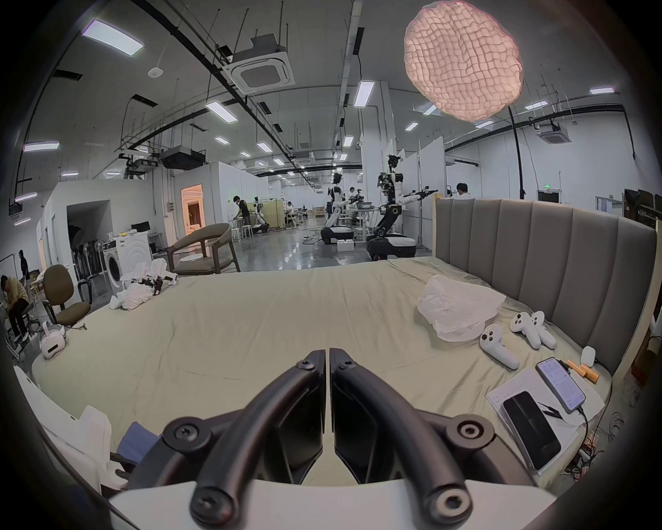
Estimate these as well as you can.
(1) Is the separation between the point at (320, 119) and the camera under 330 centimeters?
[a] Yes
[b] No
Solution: b
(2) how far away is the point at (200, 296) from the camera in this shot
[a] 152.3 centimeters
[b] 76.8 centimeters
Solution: b
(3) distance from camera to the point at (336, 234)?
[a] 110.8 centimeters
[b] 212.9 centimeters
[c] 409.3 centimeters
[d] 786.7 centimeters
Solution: c
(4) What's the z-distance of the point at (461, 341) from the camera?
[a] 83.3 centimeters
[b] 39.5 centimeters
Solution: b
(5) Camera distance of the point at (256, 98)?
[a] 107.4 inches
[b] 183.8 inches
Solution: b
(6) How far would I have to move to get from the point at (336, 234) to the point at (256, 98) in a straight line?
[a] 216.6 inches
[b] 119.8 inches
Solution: a
